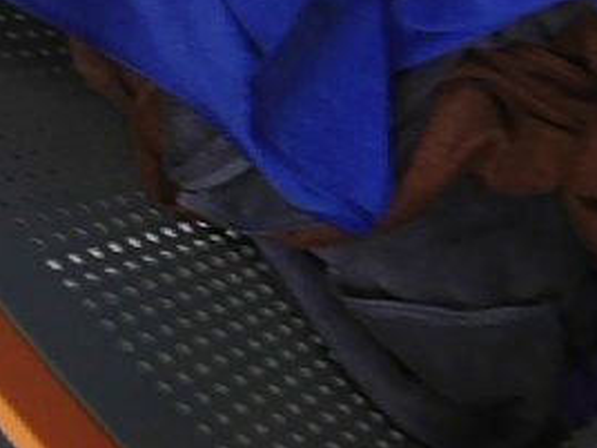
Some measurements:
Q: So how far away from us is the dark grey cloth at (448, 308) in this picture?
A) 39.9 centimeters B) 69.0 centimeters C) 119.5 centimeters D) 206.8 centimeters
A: A) 39.9 centimeters
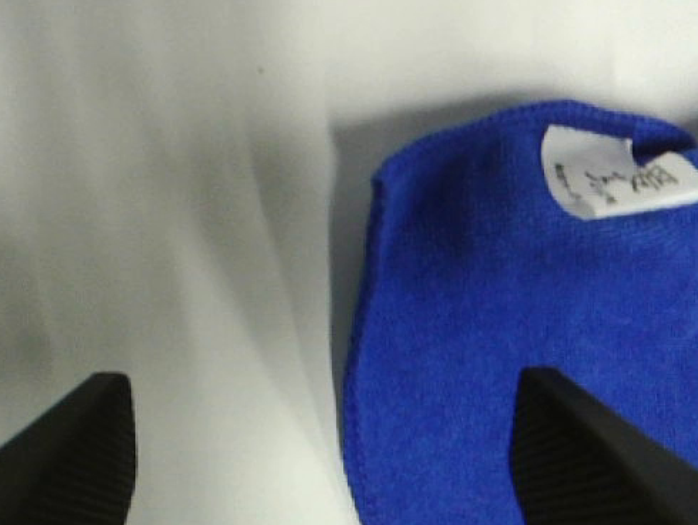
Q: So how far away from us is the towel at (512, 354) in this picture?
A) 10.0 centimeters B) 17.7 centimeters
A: B) 17.7 centimeters
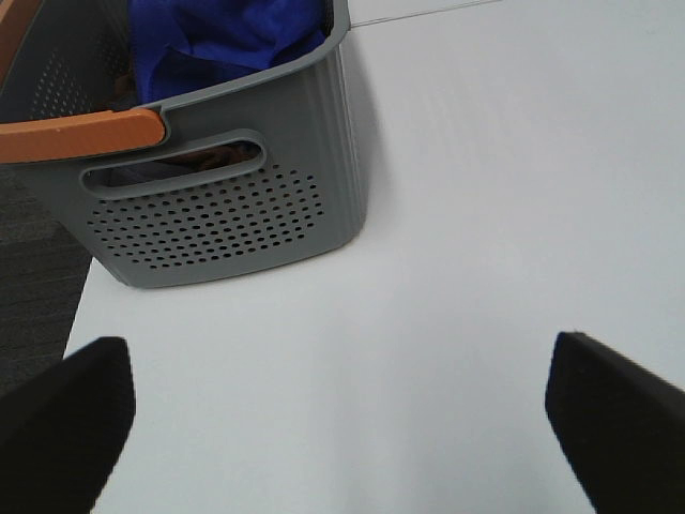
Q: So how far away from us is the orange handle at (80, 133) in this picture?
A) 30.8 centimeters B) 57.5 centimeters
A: A) 30.8 centimeters
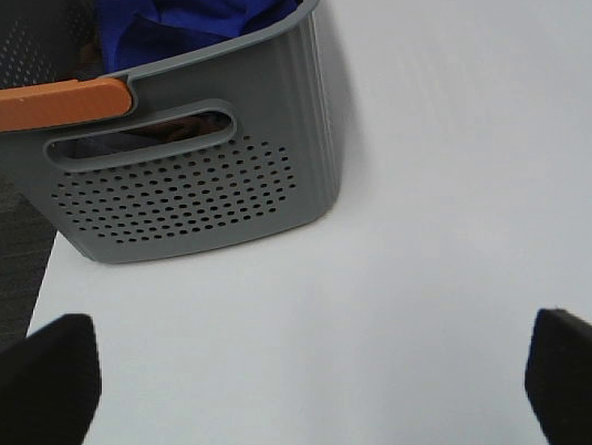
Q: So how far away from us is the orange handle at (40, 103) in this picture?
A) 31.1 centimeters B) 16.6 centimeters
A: A) 31.1 centimeters
